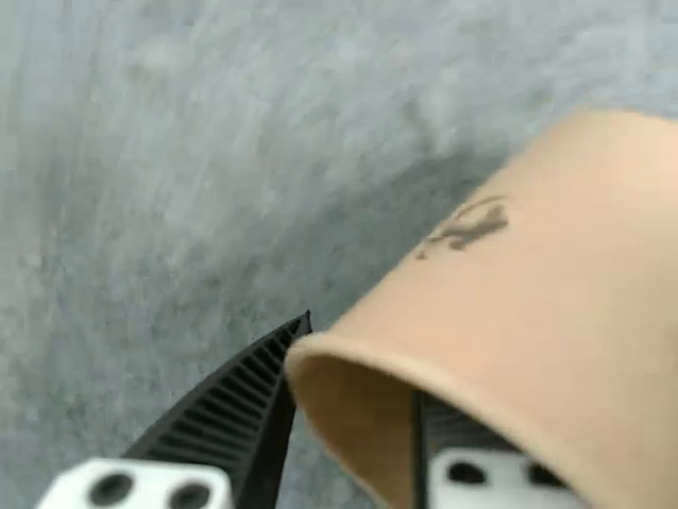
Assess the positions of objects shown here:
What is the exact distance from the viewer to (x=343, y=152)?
14.6cm

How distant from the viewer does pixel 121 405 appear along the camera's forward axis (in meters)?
0.161

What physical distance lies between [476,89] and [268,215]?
72 mm

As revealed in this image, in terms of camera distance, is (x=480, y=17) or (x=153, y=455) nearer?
(x=153, y=455)

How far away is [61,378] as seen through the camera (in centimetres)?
16.6

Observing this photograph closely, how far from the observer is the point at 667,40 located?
0.422 ft

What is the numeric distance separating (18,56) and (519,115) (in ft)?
0.565

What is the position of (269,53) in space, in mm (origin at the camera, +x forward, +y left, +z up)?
(151, 21, 63)

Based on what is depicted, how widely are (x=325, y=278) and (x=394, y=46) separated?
7.2 cm

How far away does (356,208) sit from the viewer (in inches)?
5.74

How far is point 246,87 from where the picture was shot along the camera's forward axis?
0.153 metres

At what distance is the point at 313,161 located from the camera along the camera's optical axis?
0.149 meters

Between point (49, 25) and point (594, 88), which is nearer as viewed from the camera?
point (594, 88)

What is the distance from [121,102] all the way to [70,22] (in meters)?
0.035

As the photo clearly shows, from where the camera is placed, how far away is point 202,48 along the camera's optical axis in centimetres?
15.6

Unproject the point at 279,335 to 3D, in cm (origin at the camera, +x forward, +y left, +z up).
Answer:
(12.4, 1.5, -2.1)

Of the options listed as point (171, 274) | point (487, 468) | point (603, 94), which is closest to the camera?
point (487, 468)
